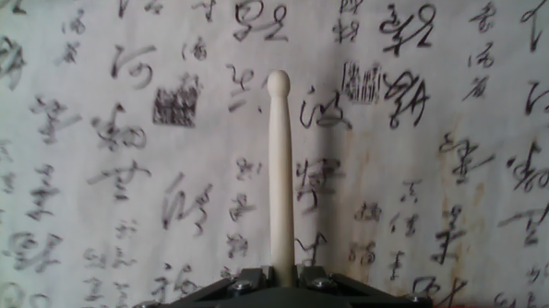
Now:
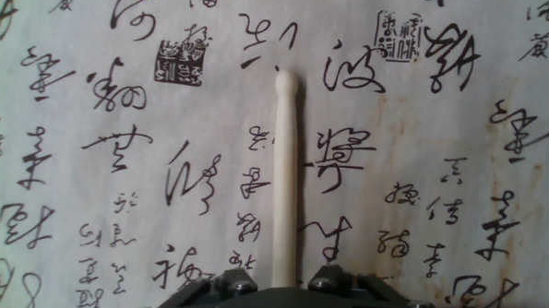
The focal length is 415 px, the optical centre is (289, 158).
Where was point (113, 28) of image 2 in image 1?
[114, 77]
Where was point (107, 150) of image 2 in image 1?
[110, 184]
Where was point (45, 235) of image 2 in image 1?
[52, 260]
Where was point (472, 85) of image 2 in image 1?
[424, 121]
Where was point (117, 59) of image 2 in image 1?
[119, 105]
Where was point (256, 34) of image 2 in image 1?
[241, 83]
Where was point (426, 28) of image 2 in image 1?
[385, 75]
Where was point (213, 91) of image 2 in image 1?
[205, 131]
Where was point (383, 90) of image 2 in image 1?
[350, 127]
